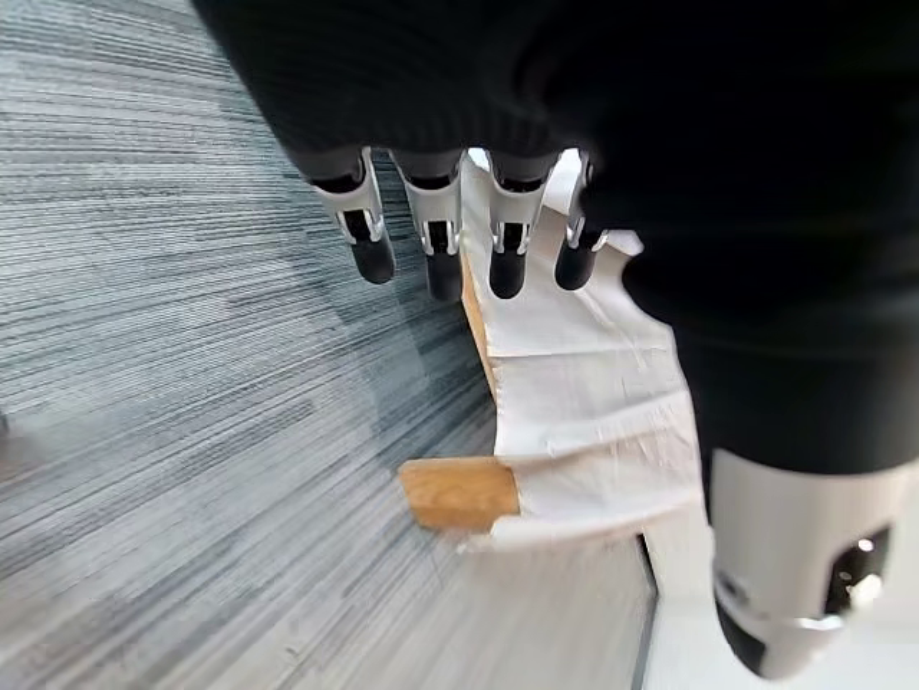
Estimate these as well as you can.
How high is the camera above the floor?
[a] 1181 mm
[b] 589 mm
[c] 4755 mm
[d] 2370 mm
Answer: [b]
